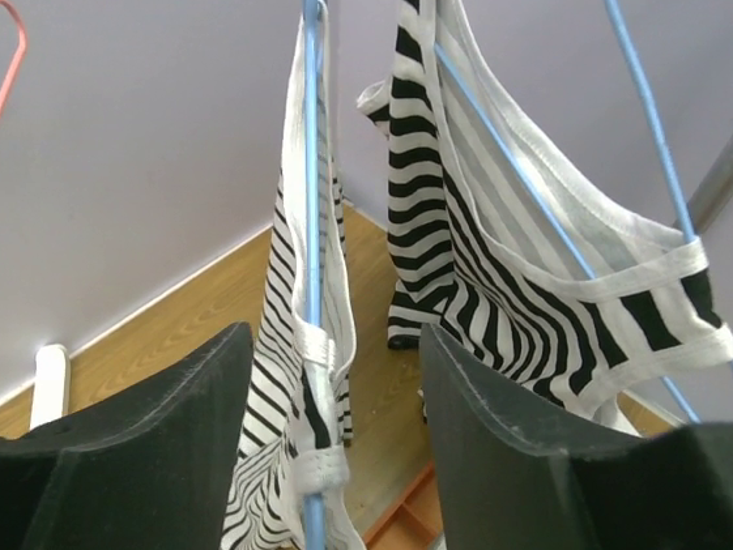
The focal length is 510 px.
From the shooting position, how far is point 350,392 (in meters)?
0.585

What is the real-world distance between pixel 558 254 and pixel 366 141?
1.533 ft

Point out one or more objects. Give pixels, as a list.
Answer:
- hanger wire (311, 213)

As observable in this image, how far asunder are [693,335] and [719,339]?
11 mm

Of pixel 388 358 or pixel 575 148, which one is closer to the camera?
pixel 575 148

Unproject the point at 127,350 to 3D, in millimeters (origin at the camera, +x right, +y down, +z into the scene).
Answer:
(-284, 90, 601)

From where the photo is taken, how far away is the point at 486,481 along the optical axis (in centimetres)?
7.8

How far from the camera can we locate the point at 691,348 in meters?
0.235

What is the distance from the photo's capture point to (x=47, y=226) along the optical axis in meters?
0.493

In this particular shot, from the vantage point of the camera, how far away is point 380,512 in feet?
1.657

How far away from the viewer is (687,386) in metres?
0.572

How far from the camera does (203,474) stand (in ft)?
0.337

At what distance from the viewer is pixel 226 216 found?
67.7cm

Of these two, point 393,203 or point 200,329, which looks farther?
point 200,329

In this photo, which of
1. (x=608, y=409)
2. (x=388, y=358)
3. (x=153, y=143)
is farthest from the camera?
(x=388, y=358)

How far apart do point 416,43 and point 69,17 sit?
283 millimetres

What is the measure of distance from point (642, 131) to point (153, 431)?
0.488 metres

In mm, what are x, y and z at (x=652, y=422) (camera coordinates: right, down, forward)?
(326, 168, 585)
